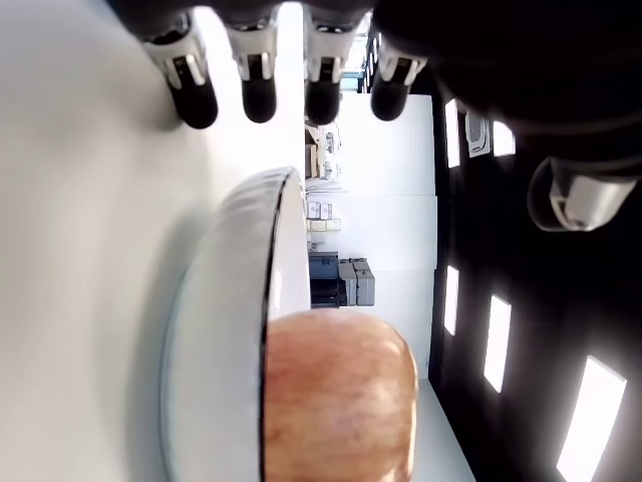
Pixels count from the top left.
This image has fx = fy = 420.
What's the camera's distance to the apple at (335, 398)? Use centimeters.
Around 10.5 centimeters.
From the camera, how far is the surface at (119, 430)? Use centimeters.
Its depth is about 8.0 centimeters.
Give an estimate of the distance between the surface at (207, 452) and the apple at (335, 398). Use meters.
approx 0.038 meters
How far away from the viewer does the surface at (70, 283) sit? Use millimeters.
It's about 67 millimeters away.
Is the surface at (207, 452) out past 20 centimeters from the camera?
Nope
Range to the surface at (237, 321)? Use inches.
The camera is 3.5 inches from the surface at (237, 321).
